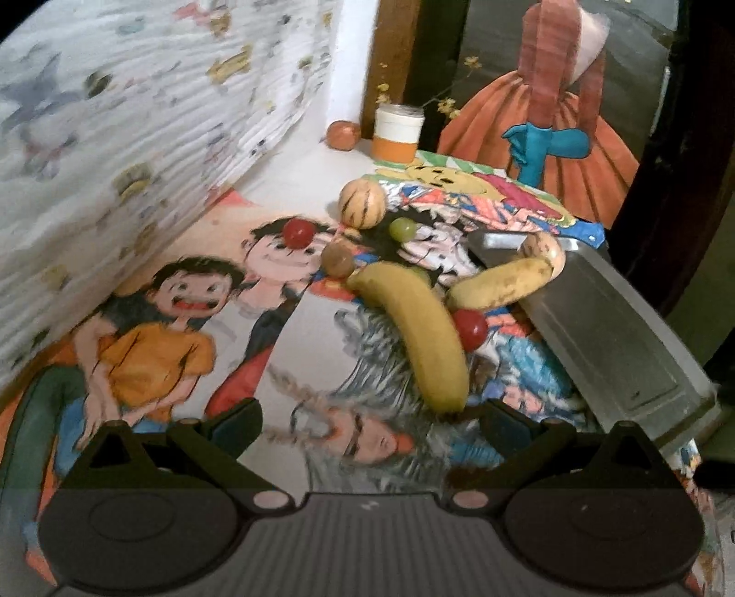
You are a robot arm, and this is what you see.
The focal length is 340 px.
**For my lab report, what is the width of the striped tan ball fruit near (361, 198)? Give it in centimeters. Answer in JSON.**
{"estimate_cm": 4.8}

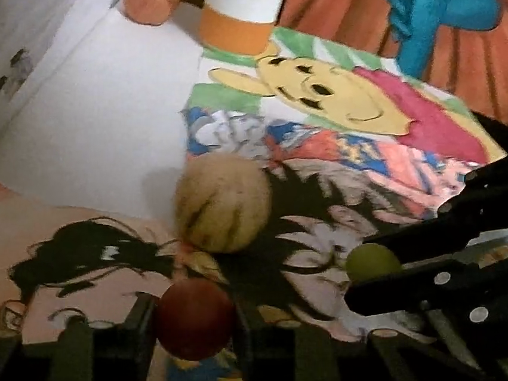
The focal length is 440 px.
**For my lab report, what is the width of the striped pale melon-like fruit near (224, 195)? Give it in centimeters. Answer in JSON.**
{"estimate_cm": 5.0}

